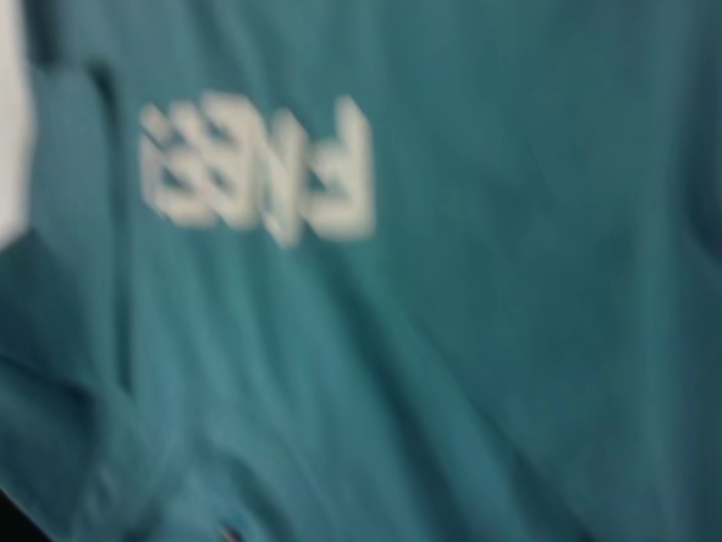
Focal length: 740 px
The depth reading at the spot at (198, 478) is 14.8 in.
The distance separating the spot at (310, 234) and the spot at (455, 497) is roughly 4.9 in.
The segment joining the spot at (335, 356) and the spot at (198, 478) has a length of 4.6 in.
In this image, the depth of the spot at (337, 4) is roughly 12.2 in.
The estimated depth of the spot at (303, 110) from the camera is 12.8 in.
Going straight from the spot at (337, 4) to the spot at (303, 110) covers 1.8 in.
